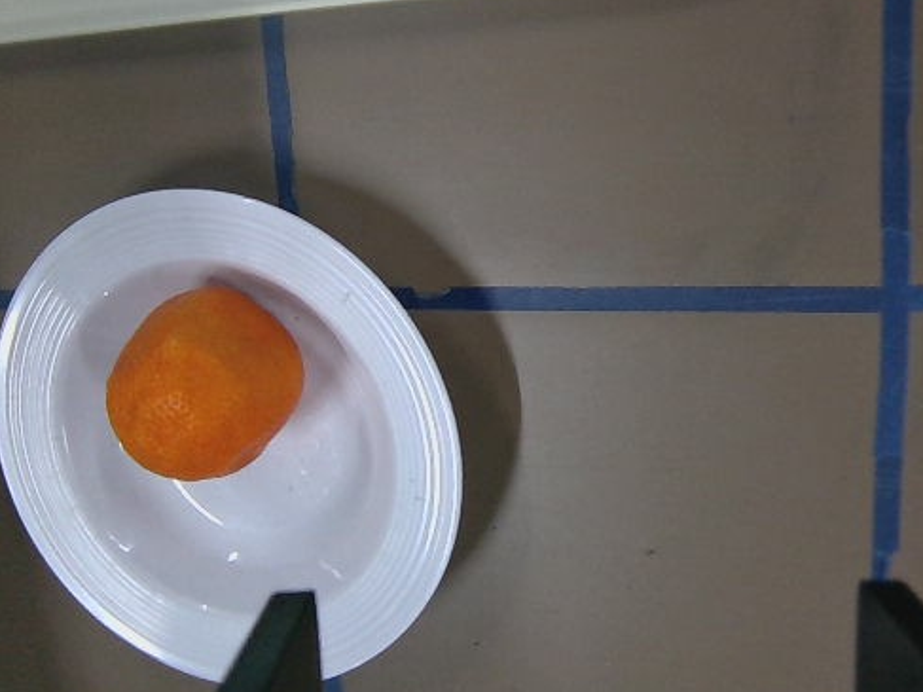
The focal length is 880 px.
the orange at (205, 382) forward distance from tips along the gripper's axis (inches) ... 6.8
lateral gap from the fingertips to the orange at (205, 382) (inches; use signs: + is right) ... -5.1
